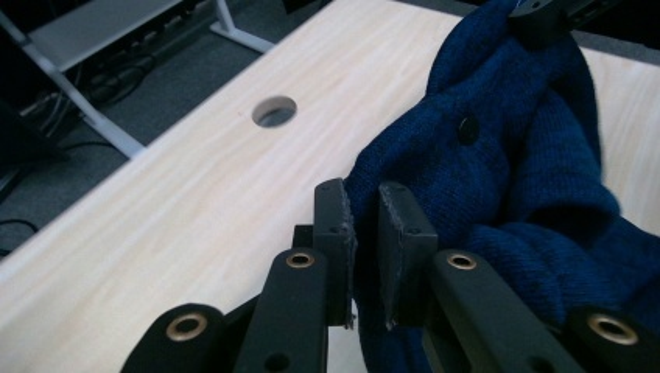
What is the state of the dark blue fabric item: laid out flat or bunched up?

Bunched up

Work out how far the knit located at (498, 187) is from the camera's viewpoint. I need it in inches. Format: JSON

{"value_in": 5.7}

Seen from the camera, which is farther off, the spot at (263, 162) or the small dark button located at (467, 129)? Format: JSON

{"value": "spot at (263, 162)"}

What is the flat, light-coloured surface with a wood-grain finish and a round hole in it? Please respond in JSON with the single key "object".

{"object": "table"}

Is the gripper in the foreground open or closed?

Partly open

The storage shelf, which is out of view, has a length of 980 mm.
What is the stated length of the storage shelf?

The storage shelf has a stated length of 980 mm.

